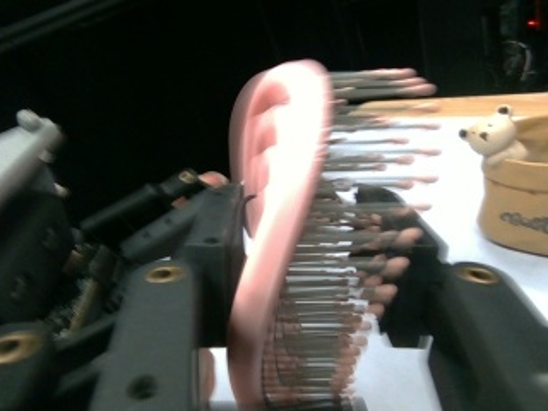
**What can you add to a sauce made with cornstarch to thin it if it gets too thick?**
A splash of water or stock

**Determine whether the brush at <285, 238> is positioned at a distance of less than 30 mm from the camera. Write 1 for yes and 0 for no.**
0

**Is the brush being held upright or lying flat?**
Roughly upright

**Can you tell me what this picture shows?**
A dark gripper holds a pink hairbrush with metal bristles above a white surface, with a tan container decorated with a small bear figure off to the right.

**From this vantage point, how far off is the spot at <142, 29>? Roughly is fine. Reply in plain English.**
The spot at <142, 29> sits about 1077 mm away.

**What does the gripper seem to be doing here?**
Holding a hairbrush

